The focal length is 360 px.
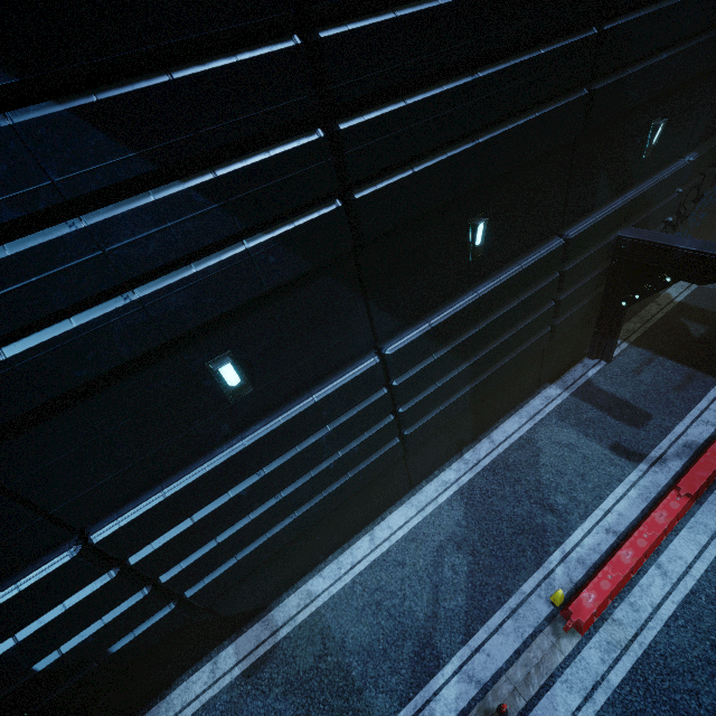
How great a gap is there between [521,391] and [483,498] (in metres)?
4.01

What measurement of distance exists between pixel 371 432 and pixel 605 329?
32.3 feet

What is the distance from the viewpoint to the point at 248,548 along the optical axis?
26.0 feet

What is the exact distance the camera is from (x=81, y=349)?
436 cm

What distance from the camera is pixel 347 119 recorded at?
4918 millimetres

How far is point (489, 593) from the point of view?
8898 mm

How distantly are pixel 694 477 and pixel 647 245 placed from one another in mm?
6273

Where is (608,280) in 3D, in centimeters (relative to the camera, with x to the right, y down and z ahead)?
(804, -250, 1151)

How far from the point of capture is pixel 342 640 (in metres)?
8.86

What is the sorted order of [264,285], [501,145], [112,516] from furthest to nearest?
[501,145] → [112,516] → [264,285]

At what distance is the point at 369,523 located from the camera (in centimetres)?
1077

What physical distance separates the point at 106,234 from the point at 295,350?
3190mm

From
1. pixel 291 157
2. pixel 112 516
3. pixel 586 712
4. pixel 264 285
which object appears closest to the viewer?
pixel 291 157

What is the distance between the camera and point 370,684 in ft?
26.7

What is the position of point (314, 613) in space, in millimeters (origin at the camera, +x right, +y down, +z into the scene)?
(-1134, 6728, 9422)

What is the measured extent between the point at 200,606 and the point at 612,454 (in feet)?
39.1

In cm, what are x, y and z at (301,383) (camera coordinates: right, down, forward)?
(-107, 48, 680)

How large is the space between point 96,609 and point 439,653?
7.18 m

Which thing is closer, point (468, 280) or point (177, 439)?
point (177, 439)

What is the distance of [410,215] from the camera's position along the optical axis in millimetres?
6148

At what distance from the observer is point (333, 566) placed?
1018cm

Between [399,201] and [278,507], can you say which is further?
[278,507]

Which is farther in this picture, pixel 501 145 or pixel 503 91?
pixel 501 145
